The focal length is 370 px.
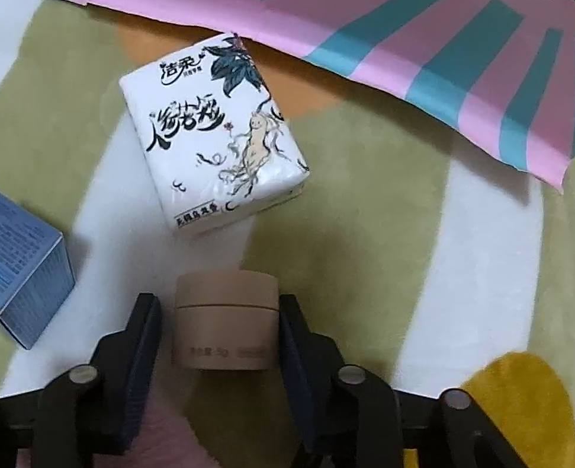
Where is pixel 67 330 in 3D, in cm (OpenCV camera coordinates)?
(-7.3, 3.5, 10.6)

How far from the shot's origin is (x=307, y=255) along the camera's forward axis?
12.7 centimetres

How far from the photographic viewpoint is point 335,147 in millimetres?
134

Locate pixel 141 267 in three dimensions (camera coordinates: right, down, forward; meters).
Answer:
(-0.049, 0.012, 0.117)

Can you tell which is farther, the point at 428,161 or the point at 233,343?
the point at 428,161

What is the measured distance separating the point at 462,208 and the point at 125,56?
15.3 centimetres

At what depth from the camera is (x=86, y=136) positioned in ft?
0.39

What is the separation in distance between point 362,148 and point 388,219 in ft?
0.09

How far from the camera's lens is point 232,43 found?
116 millimetres

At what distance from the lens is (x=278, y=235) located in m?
0.13

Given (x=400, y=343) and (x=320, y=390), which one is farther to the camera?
(x=400, y=343)

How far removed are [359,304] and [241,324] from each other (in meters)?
0.05

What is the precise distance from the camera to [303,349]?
3.74 inches

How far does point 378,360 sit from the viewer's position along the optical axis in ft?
0.41

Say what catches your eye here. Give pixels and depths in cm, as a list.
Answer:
- blanket [391, 177]: 13.6 cm

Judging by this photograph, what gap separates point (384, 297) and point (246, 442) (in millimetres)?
69

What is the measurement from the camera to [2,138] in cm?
11.0
